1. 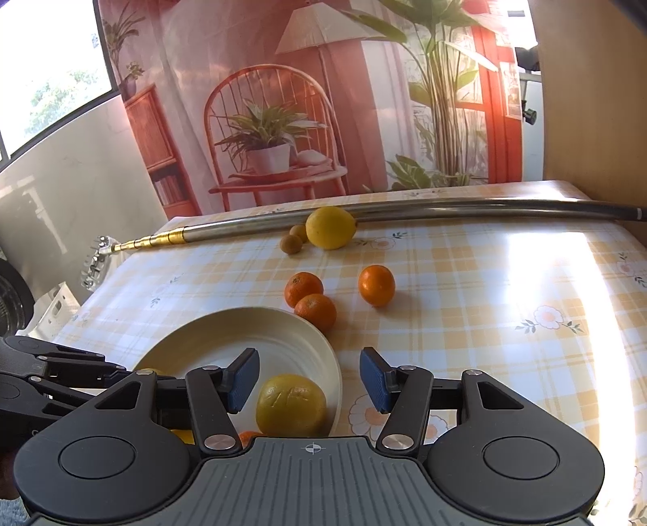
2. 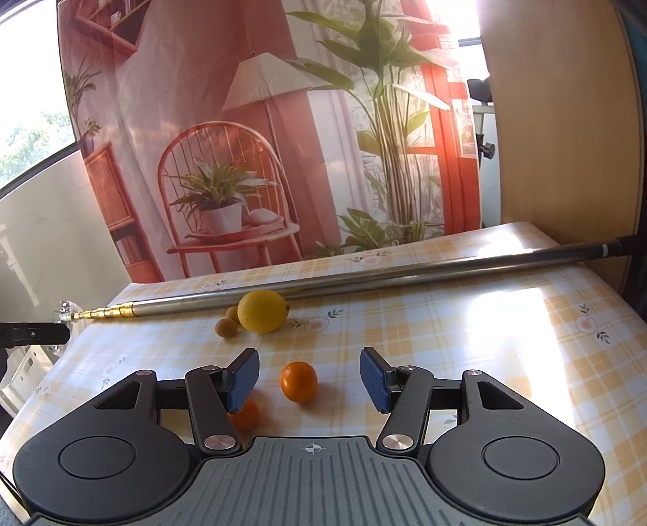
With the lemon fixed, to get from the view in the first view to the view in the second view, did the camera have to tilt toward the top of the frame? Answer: yes
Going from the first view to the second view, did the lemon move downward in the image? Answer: yes
